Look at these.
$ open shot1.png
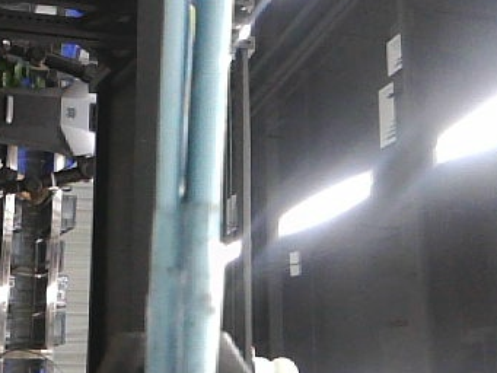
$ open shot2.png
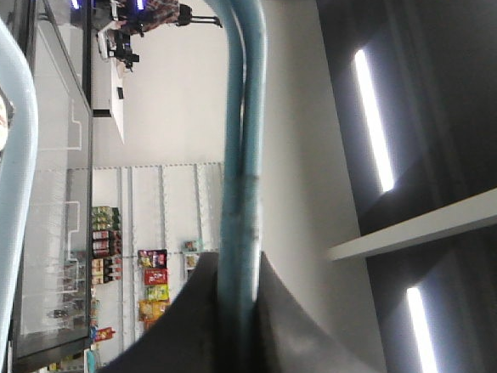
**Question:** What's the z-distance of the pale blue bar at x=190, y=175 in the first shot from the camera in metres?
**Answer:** 0.107 meters

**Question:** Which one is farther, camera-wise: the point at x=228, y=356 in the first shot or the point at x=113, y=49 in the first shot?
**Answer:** The point at x=113, y=49 in the first shot

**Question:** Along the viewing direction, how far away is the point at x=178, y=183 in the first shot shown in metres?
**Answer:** 0.106 meters

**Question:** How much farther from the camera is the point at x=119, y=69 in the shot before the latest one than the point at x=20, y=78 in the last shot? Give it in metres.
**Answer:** 1.873 meters

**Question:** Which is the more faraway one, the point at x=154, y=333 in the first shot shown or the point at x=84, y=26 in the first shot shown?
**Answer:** The point at x=84, y=26 in the first shot shown

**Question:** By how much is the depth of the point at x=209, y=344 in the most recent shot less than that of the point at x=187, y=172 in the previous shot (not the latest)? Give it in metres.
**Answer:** 0.031 meters

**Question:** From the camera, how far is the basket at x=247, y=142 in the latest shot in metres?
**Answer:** 0.107 meters

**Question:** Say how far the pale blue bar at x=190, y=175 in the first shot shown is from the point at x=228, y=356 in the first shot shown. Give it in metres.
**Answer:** 0.029 meters

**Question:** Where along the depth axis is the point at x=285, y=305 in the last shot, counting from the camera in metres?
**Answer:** 0.090 meters

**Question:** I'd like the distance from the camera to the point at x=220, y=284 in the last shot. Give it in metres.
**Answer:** 0.102 meters

